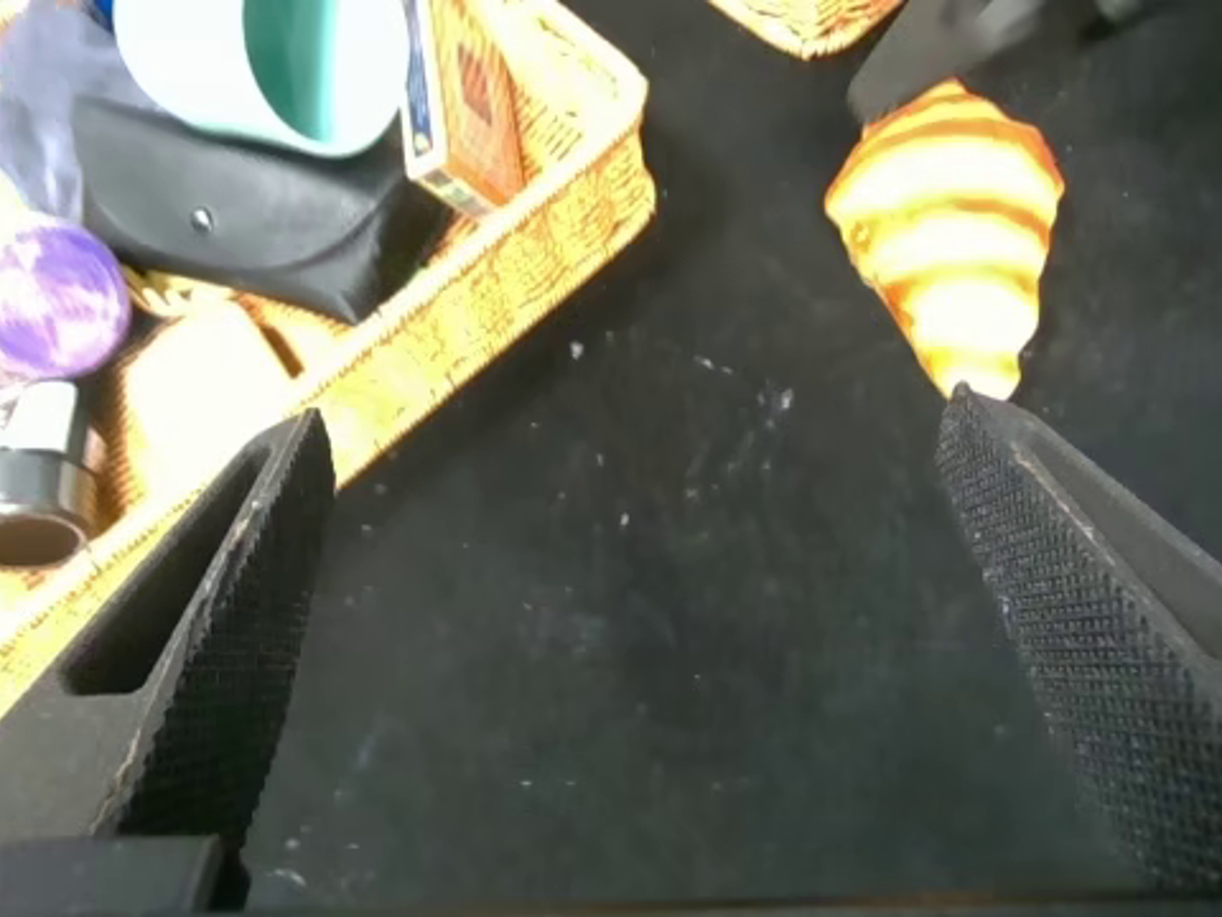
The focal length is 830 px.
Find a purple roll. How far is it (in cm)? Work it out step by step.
Pixel: (57, 291)
Edge pixels: (54, 222), (54, 375)
Apparent size = 375 − 222 = 153 px
Physical size ≈ 6.2 cm
Depth = focal length × physical size ÷ apparent size = 830 × 6.2 ÷ 153 = 33.6 cm
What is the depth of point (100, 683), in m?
0.078
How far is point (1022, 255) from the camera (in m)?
0.297
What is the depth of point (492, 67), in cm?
38.1
